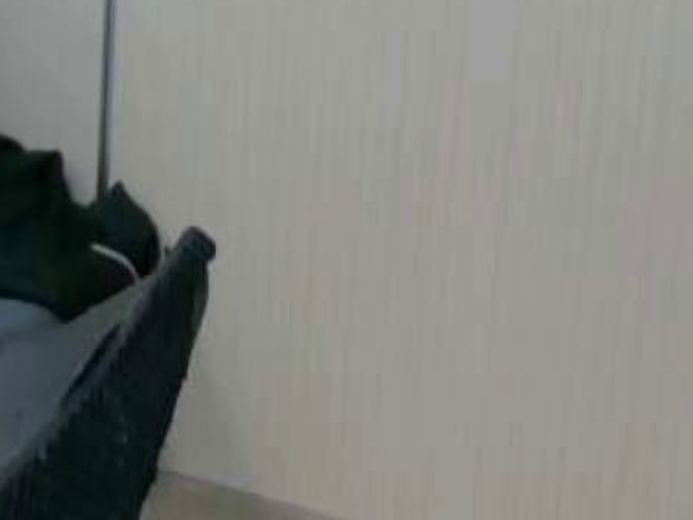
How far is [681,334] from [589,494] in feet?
0.813

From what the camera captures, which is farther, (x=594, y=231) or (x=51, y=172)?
(x=51, y=172)

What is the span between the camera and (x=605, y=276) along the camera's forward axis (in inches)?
45.25

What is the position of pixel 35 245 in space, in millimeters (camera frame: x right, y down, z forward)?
(-483, -15, 1298)

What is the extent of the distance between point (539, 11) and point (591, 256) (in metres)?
0.300

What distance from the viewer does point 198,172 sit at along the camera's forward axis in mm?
1385

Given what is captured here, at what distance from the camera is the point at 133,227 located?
1.382m

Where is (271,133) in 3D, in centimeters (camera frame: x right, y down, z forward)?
(-12.0, -16.0, 133.1)

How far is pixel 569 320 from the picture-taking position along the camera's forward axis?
46.24 inches

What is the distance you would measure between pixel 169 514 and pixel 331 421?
0.292m

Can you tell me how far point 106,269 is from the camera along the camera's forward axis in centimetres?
131.7

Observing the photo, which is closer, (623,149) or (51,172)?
(623,149)

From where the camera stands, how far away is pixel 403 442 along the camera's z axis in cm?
129.0

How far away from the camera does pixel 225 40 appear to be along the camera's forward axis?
1.348m

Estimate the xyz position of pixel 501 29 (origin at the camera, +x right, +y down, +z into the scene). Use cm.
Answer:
(24.7, -27.3, 118.1)

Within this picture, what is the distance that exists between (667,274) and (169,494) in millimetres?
902

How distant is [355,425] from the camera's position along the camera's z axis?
1319 millimetres

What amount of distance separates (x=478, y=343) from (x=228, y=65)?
1.822 feet

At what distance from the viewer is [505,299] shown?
120.9 cm

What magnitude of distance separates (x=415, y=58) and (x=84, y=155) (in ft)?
2.051

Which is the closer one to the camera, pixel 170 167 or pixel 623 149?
pixel 623 149
